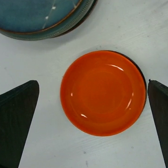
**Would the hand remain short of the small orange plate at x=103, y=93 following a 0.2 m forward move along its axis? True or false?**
False

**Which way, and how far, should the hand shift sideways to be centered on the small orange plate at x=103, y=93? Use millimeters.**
13 right

